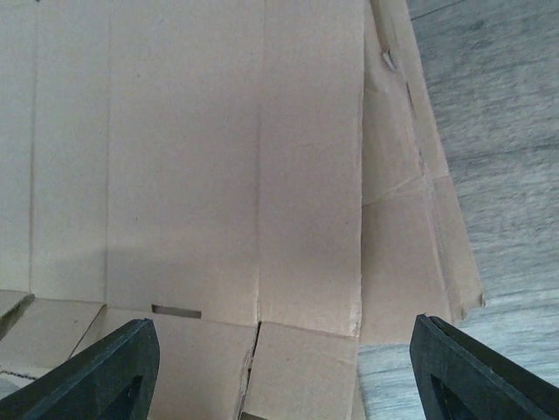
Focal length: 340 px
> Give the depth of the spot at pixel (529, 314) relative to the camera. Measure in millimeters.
I'd say 153 mm.
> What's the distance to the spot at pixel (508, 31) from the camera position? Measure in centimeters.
15.7 cm, roughly.
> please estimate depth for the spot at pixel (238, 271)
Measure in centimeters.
Approximately 17.4 cm.
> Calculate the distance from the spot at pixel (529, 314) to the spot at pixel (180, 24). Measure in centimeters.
I'd say 22.5 cm.
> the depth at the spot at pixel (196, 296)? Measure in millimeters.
That's 180 mm.
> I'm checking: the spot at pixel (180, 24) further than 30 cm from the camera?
No
